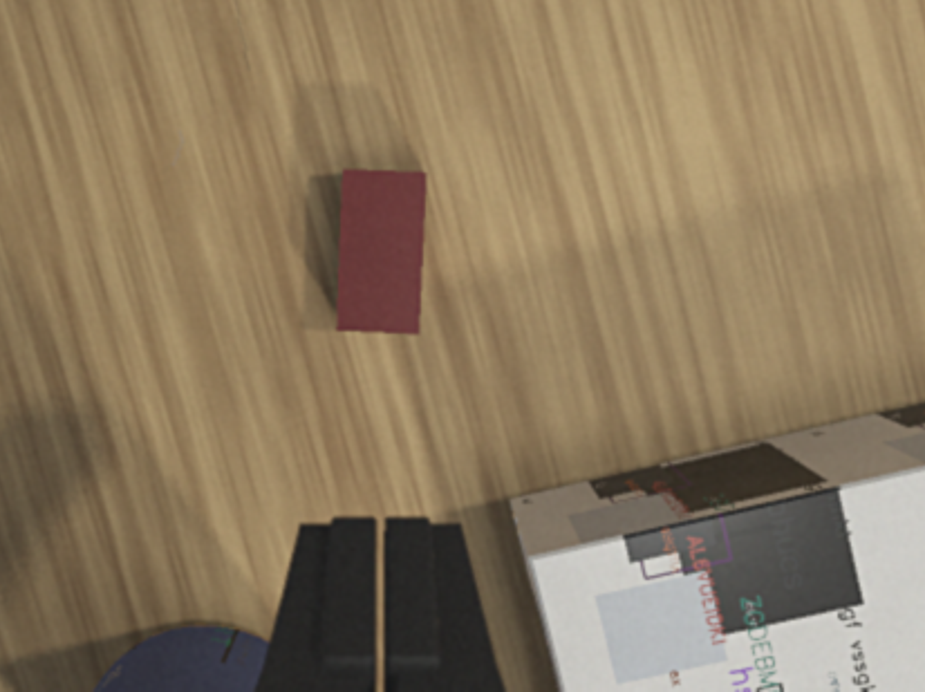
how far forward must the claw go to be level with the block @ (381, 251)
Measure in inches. Looks like 4.8 inches.
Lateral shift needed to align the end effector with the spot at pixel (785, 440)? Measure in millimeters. 109 millimeters right, approximately.
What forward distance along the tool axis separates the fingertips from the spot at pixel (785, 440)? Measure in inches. I'd say 4.2 inches.
